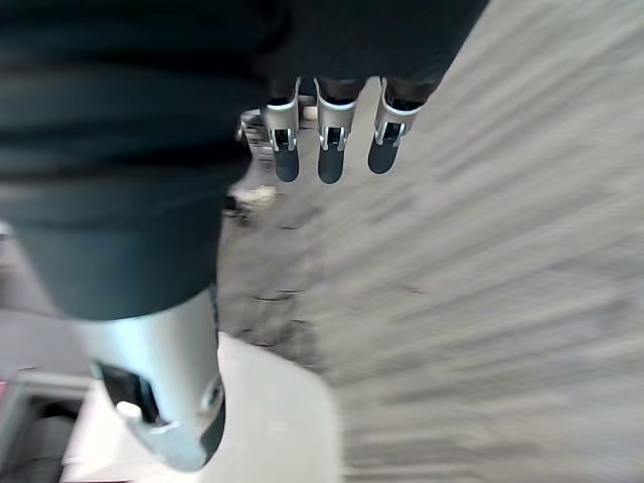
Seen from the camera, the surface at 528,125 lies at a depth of 69cm.
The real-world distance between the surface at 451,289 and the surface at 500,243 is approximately 15cm.
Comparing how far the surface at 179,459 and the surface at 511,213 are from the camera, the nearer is the surface at 179,459.
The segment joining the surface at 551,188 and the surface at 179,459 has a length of 78cm.
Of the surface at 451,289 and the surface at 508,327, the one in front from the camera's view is the surface at 508,327.
